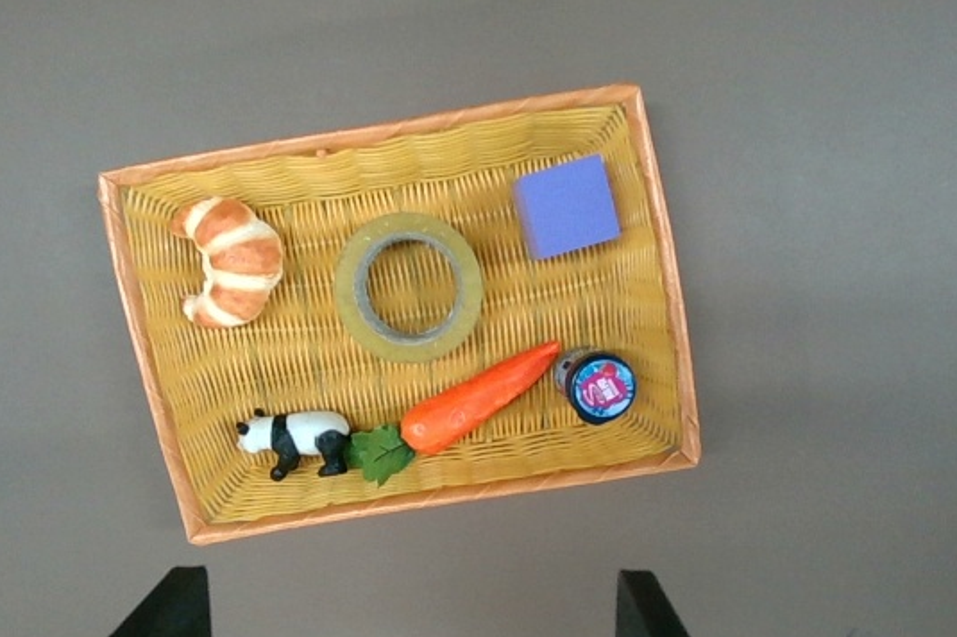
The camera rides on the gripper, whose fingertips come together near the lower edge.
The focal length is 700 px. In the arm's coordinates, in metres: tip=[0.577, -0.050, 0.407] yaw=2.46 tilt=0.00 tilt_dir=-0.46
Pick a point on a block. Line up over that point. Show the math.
Block: pixel (567, 212)
Where the gripper would land: (445, 381)
Gap right in the image ≈ 0.092 m
Gap up in the image ≈ 0.128 m
Image right, in the arm's axes = (cos(yaw), sin(yaw)) = (cos(2.46), sin(2.46)) = (-0.777, 0.630)
Image up, in the arm's axes = (-sin(yaw), cos(yaw)) = (-0.630, -0.777)
Move = gap right × image right + gap up × image up = 0.092 × (-0.777, 0.630) + 0.128 × (-0.630, -0.777) = (-0.152, -0.041) m
New position = tip + move = (0.577, -0.050) + (-0.152, -0.041) = (0.425, -0.091) m
Length of the move = √((-0.152)² + (-0.041)²) = 0.157 m
Lined up before the move (within 0.02 m)? 0.157 ≥ 0.02, so no
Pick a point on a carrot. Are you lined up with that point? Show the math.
Carrot: pixel (460, 408)
Where the gripper would land: (445, 381)
Gap right in the image ≈ 0.012 m
Gap up in the image ≈ -0.017 m
Image right, in the arm's axes = (cos(yaw), sin(yaw)) = (cos(2.46), sin(2.46)) = (-0.777, 0.630)
Image up, in the arm's axes = (-sin(yaw), cos(yaw)) = (-0.630, -0.777)
Move = gap right × image right + gap up × image up = 0.012 × (-0.777, 0.630) + (-0.017) × (-0.630, -0.777) = (0.001, 0.021) m
New position = tip + move = (0.577, -0.050) + (0.001, 0.021) = (0.578, -0.029) m
Length of the move = √(0.001² + 0.021²) = 0.021 m
Lined up (within 0.02 m)? 0.021 ≥ 0.02, so no
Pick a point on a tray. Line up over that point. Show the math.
Tray: pixel (448, 163)
Where the gripper would land: (445, 381)
Gap right in the image ≈ 0.006 m
Gap up in the image ≈ 0.171 m
Image right, in the arm's axes = (cos(yaw), sin(yaw)) = (cos(2.46), sin(2.46)) = (-0.777, 0.630)
Image up, in the arm's axes = (-sin(yaw), cos(yaw)) = (-0.630, -0.777)
Move = gap right × image right + gap up × image up = 0.006 × (-0.777, 0.630) + 0.171 × (-0.630, -0.777) = (-0.112, -0.129) m
New position = tip + move = (0.577, -0.050) + (-0.112, -0.129) = (0.465, -0.179) m
Length of the move = √((-0.112)² + (-0.129)²) = 0.171 m
Lined up before the move (within 0.02 m)? 0.171 ≥ 0.02, so no
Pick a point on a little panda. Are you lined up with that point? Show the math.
Little panda: pixel (313, 432)
Where the gripper would land: (445, 381)
Gap right in the image ≈ -0.102 m
Gap up in the image ≈ -0.033 m
Image right, in the arm's axes = (cos(yaw), sin(yaw)) = (cos(2.46), sin(2.46)) = (-0.777, 0.630)
Image up, in the arm's axes = (-sin(yaw), cos(yaw)) = (-0.630, -0.777)
Move = gap right × image right + gap up × image up = -0.102 × (-0.777, 0.630) + (-0.033) × (-0.630, -0.777) = (0.100, -0.039) m
New position = tip + move = (0.577, -0.050) + (0.100, -0.039) = (0.677, -0.089) m
Length of the move = √(0.100² + (-0.039)²) = 0.107 m
Lined up (within 0.02 m)? 0.107 ≥ 0.02, so no
